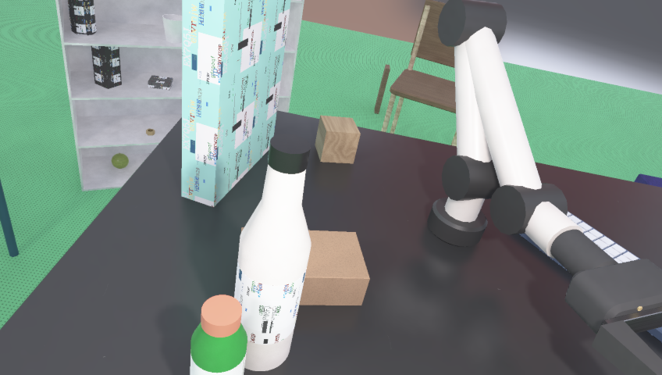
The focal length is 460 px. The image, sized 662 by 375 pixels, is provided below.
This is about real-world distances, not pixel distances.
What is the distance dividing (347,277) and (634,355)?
0.266m

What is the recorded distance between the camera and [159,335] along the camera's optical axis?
450mm

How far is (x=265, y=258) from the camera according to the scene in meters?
0.361

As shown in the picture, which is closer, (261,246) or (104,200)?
(261,246)

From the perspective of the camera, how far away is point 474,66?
1.985ft

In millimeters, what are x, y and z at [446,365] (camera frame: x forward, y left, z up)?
(482, -121, -186)

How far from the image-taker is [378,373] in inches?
18.06

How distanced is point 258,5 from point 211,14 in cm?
9.2

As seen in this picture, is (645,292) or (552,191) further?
(552,191)

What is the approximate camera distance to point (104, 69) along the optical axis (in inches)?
71.04

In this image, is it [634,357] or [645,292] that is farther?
[645,292]

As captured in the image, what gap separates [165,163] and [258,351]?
38.1 centimetres

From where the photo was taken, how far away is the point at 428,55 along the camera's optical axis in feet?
8.548

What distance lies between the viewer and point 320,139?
79.4cm

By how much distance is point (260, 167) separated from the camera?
0.737m

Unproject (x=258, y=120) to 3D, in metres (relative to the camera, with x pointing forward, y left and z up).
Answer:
(0.695, 0.109, 0.101)

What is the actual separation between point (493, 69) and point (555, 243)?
23.2 centimetres
